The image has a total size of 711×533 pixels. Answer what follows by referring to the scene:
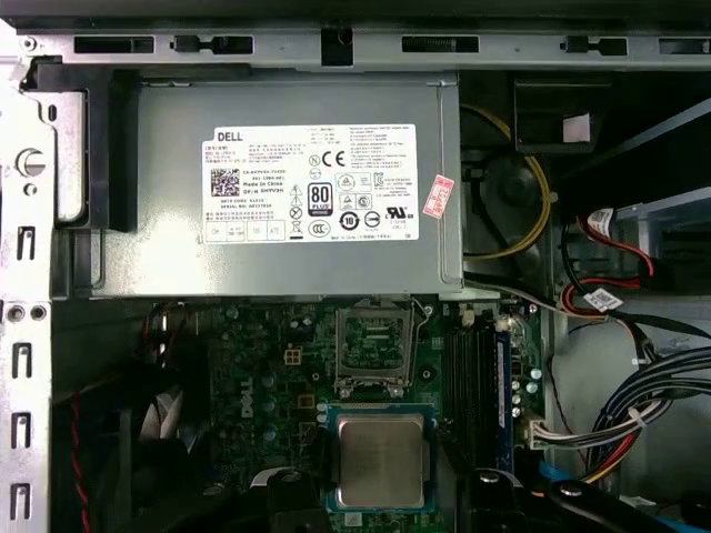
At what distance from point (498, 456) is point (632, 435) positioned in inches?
3.10

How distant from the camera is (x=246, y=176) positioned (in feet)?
0.519

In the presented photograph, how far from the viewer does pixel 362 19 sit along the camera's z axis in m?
0.149

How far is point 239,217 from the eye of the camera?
0.158 m

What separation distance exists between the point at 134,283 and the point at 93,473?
67 millimetres

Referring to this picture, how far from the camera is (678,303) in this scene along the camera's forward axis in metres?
0.194

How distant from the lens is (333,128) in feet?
0.523

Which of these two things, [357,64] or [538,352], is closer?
[357,64]

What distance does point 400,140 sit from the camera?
16.0cm

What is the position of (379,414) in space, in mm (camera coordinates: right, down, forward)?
(9, 50, 153)

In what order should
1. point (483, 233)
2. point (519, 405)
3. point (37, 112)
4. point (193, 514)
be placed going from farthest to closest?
point (483, 233) > point (519, 405) > point (37, 112) > point (193, 514)

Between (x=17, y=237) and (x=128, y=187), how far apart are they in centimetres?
3.8

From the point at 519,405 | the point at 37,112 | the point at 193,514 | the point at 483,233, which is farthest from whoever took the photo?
the point at 483,233

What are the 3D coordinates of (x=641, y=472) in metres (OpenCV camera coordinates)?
(0.210, 0.146, 0.318)

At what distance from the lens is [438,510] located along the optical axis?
14.5cm

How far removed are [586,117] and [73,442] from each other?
219mm

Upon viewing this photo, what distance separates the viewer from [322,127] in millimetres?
159

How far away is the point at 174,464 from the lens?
7.78 inches

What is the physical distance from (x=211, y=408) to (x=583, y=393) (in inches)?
10.25

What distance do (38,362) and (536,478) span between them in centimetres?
27.6

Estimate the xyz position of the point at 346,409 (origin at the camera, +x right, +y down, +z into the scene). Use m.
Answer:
(-0.003, 0.047, 0.153)

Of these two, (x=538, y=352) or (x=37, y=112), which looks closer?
(x=37, y=112)

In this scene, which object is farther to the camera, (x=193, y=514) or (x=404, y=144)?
(x=404, y=144)
